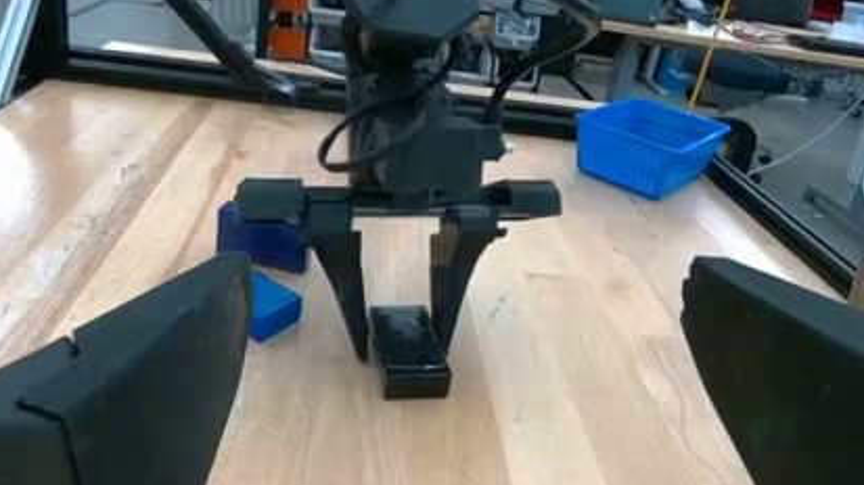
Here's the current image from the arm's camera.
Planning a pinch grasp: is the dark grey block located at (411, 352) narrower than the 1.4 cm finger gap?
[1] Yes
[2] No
[2]
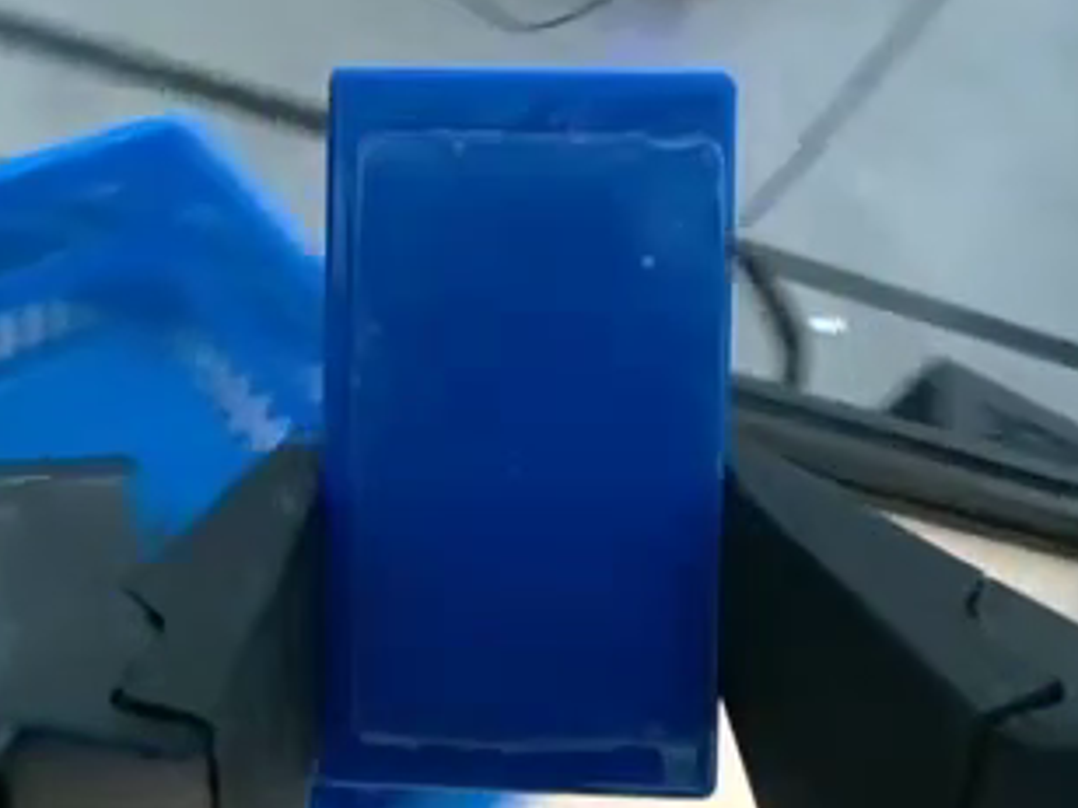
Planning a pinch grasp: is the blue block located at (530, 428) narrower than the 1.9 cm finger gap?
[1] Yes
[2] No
[2]
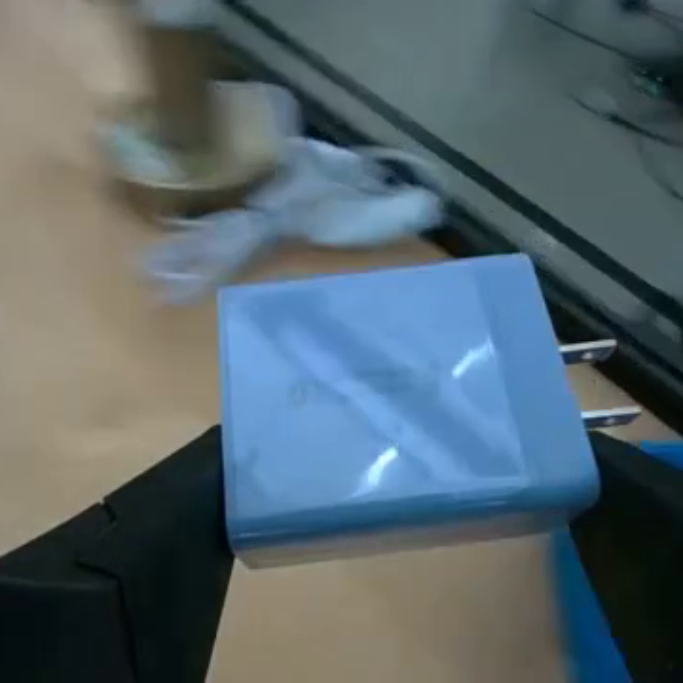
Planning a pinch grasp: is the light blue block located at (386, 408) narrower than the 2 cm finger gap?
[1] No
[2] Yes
[1]
